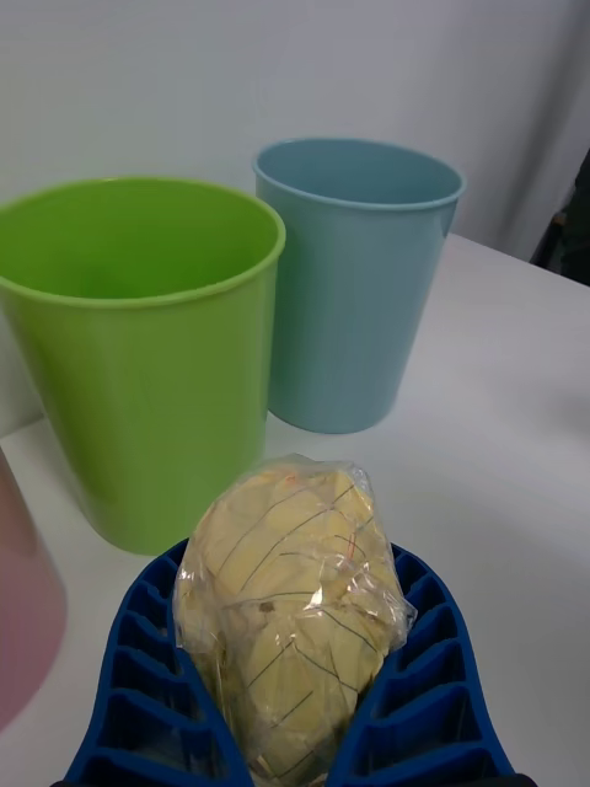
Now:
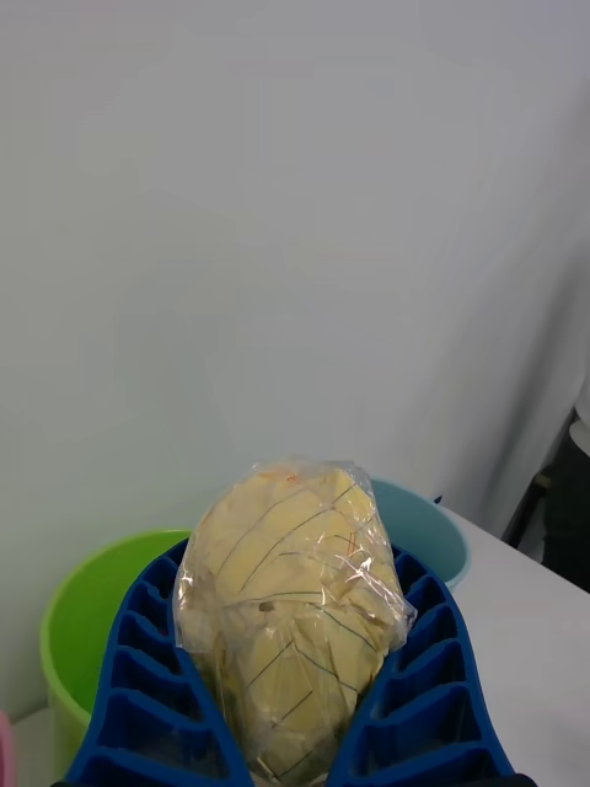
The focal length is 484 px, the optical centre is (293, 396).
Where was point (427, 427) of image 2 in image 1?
[426, 128]
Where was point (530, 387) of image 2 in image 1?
[553, 90]
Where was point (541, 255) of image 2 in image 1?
out of view
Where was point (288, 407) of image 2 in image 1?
[248, 71]
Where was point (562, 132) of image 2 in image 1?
out of view
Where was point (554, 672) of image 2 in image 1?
[557, 357]
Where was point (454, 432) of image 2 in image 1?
[459, 141]
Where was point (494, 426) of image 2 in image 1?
[508, 140]
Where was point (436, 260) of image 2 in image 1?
out of view
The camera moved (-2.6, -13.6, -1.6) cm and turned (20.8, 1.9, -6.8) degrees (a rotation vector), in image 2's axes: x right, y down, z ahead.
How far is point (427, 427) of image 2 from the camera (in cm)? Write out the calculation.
Same point in image 1: (426, 128)
Lens distortion: small
Without the rotation = (426, 128) rotated by (-20.8, -1.9, 6.8) degrees = (412, 341)
Disparity in y = 341 − 427 = -86 px
Pixels from centre = 341 − 396 = -55 px
Depth = (focal length × move down − pixels from centre × move ahead) ÷ disparity = (484 × (-13.6) − (-55) × (-1.6)) ÷ (-86) = (-6582.4 − 88) ÷ (-86) = -6670.4 ÷ (-86) = 77.6 cm
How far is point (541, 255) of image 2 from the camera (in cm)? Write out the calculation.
Same point in image 1: out of view, so can't triangulate
Estimated depth ≈ 82.0 cm
